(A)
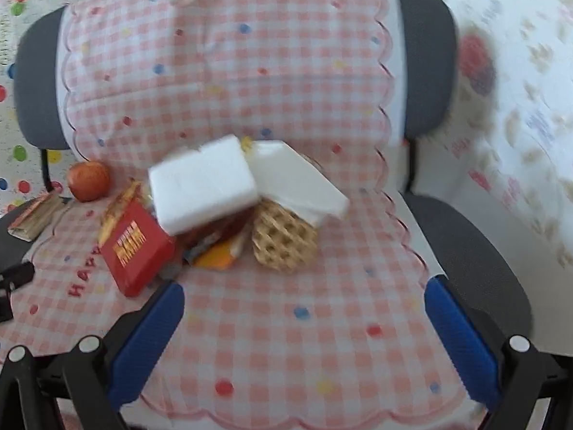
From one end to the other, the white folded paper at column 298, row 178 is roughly 12.1cm.
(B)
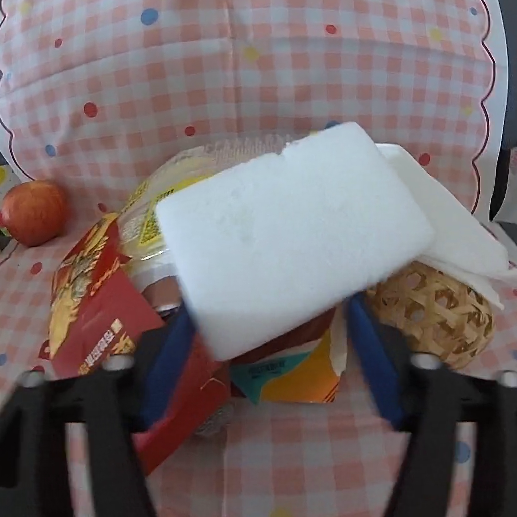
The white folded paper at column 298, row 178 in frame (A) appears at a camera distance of 34.3cm.
